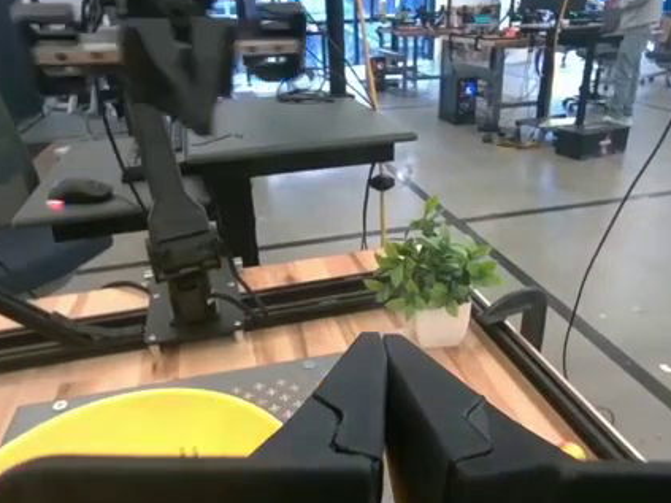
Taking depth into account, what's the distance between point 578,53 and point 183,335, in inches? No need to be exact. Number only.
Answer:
186
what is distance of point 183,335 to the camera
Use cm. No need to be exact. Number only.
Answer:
65
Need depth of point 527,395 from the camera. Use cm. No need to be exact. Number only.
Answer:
56
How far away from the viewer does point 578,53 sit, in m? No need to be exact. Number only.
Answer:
4.39
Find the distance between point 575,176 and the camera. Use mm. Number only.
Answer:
3792
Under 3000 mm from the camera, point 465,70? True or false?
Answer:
false
